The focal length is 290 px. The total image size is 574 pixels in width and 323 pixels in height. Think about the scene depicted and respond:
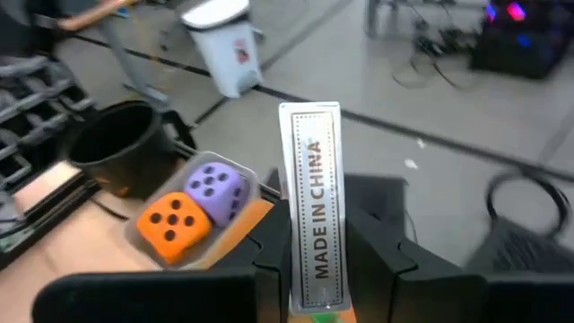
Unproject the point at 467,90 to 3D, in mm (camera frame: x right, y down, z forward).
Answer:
(1185, -482, 1895)

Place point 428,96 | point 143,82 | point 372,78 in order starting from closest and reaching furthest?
point 428,96
point 372,78
point 143,82

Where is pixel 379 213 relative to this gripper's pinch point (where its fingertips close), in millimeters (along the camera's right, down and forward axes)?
(262, 133, 751)

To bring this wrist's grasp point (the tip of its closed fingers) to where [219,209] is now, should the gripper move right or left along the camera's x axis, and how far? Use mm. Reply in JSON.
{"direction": "left", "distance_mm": 118}

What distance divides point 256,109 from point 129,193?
1624 millimetres

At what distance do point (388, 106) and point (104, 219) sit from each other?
1770mm

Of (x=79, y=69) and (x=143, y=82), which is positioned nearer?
(x=143, y=82)

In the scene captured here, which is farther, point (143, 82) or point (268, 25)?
point (268, 25)

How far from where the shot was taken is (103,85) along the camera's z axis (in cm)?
270.2

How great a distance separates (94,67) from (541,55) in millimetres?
3815

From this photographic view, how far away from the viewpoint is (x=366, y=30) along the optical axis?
2647 mm

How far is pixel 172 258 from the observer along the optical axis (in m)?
0.401

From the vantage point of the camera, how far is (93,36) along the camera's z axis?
3.656 metres

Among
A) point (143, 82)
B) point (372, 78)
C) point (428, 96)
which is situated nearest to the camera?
point (428, 96)

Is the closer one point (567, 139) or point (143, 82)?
point (567, 139)

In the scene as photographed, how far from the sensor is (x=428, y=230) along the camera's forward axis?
1309 mm

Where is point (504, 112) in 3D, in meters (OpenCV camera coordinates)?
(1.292, -0.302, 1.710)

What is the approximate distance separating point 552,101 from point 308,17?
2.227 m

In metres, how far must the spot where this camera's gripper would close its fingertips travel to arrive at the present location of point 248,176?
0.364

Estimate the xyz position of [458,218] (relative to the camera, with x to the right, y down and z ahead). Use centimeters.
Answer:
(78.4, 25.5, 132.2)

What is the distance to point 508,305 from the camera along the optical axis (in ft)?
0.114

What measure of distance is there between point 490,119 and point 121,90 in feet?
9.462

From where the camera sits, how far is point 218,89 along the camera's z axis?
7.754 feet

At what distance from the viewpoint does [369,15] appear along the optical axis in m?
2.483

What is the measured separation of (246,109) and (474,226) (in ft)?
5.170

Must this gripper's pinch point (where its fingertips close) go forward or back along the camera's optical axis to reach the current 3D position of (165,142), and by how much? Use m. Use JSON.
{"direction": "forward", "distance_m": 0.427}

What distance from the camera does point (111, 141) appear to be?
58.1 centimetres
